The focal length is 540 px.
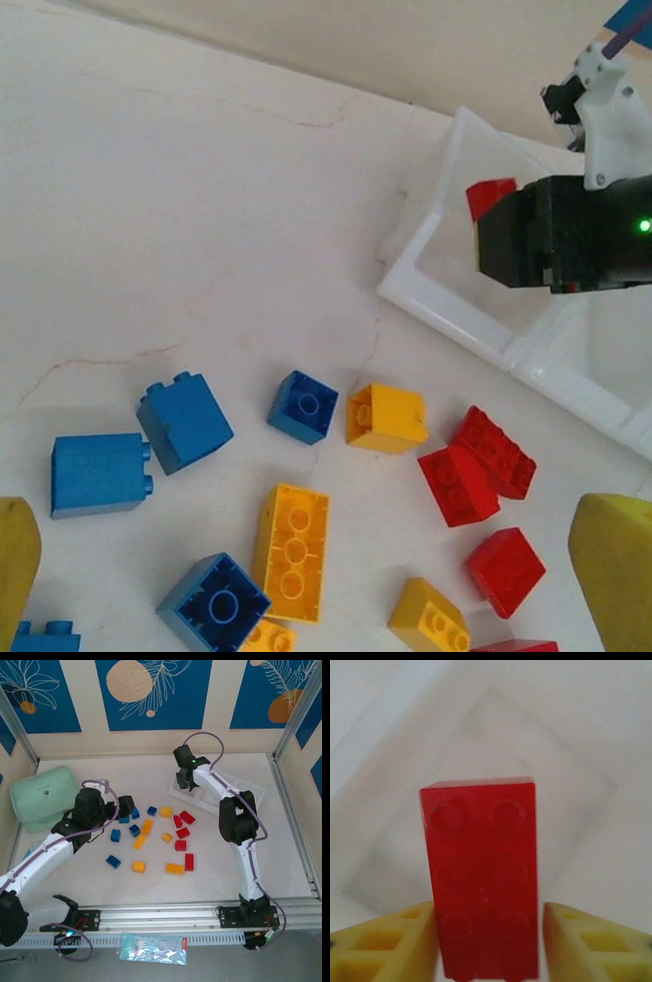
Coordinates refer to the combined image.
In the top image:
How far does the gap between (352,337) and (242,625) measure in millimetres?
203

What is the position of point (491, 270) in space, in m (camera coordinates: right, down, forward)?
(0.108, -0.036, 0.358)

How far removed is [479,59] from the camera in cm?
55.1

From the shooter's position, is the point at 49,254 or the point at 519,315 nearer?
the point at 49,254

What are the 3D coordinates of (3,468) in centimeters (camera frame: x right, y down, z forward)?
(-15.3, 6.7, 24.2)

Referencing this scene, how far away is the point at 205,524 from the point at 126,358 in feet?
0.333

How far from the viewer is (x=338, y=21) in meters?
0.476

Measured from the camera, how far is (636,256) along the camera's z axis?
28.3cm

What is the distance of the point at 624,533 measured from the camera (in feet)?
0.267

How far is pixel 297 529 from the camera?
11.03 inches

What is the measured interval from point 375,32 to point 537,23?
0.163m

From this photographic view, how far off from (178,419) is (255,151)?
9.49 inches

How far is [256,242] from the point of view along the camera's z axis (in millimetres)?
378

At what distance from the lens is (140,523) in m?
0.261

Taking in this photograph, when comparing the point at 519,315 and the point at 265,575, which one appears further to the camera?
the point at 519,315

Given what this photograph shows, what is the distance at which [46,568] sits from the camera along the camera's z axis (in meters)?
0.234

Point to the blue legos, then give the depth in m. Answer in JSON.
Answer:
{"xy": [185, 422], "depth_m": 0.264}

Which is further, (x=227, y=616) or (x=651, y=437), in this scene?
(x=651, y=437)

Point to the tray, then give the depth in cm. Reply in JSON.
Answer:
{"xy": [445, 292], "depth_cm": 38.5}
